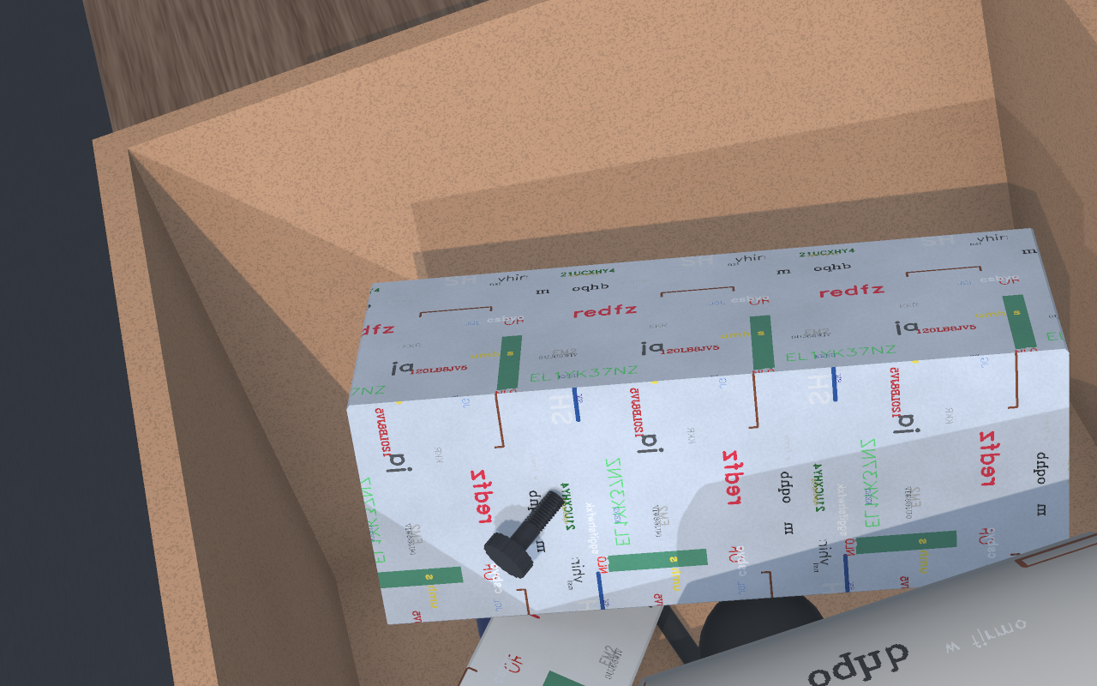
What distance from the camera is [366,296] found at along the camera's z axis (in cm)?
80.4

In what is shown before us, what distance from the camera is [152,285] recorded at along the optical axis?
0.694m

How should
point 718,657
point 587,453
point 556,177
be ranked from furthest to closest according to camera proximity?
point 556,177, point 587,453, point 718,657

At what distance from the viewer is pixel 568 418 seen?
0.664m

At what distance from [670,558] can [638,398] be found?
56mm

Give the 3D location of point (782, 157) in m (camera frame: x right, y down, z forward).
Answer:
(0.080, -0.064, 0.807)

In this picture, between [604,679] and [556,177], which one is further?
[556,177]

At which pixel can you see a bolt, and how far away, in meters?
[522,538], 0.667 meters

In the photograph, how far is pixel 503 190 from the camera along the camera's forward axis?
78.8cm

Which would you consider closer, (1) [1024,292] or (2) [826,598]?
(1) [1024,292]

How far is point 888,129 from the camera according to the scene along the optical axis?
81.0cm

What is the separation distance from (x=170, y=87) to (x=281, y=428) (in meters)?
0.361

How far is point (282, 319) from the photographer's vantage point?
0.802 meters

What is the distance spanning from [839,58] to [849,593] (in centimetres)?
18.7

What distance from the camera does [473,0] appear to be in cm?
113.8

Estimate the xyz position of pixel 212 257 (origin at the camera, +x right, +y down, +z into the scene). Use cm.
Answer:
(-11.1, -2.8, 77.8)

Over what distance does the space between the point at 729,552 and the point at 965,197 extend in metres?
0.213

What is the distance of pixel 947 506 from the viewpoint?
0.675 metres
